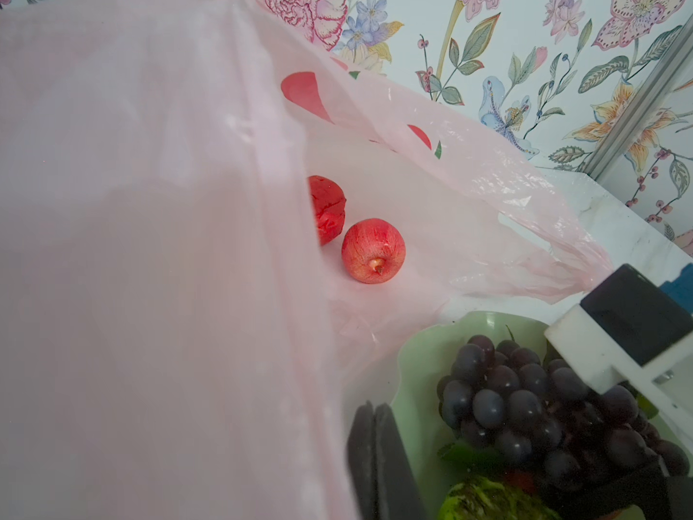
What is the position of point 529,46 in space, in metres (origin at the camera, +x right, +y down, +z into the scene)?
(0.339, -0.369, 0.551)

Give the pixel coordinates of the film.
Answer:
(117,211)

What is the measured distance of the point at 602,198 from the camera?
2.059 feet

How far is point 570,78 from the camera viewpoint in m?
0.605

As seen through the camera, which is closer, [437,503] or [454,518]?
[454,518]

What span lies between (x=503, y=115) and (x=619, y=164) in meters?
0.339

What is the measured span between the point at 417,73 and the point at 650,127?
1.824 ft

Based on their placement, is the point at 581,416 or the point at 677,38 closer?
the point at 581,416

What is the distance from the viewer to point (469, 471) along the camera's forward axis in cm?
19.4

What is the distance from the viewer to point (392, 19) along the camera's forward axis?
0.485 metres

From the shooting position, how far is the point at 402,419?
7.36 inches

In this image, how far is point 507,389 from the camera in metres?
0.180

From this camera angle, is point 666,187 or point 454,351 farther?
point 666,187

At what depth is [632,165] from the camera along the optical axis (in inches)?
26.75

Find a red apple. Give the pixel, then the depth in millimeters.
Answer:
(373, 250), 298 millimeters

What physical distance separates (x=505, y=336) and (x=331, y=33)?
1.543 feet

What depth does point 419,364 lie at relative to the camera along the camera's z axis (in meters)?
0.211

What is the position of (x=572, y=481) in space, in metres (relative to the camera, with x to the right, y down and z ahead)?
(0.113, 0.102, 0.157)

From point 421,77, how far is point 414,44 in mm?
53
